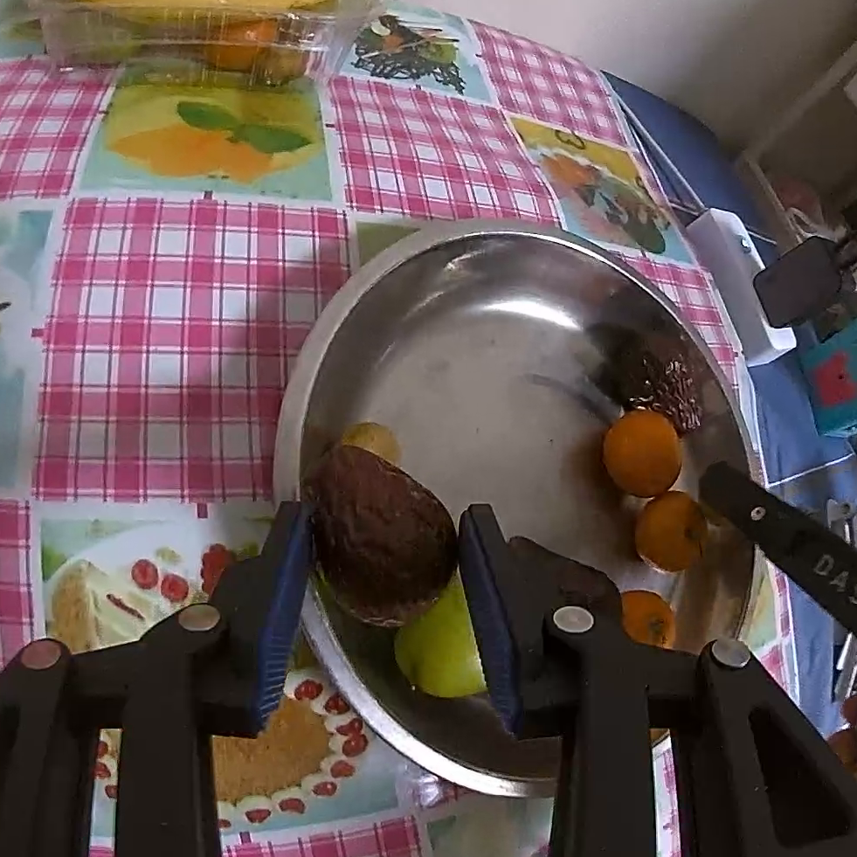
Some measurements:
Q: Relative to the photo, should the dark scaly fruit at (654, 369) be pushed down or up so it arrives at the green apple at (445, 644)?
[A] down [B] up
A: [A] down
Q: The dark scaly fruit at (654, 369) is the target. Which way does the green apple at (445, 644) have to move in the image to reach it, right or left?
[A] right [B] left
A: [A] right
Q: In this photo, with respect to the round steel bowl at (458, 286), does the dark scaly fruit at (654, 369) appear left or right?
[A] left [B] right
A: [B] right
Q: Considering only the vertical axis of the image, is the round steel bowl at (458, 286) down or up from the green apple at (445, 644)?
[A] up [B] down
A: [A] up
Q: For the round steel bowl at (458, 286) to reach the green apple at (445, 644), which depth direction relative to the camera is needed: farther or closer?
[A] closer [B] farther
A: [A] closer
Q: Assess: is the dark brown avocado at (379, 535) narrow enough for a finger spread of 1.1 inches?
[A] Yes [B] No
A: [B] No
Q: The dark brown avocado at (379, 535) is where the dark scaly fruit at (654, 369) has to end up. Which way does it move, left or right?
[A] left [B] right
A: [A] left
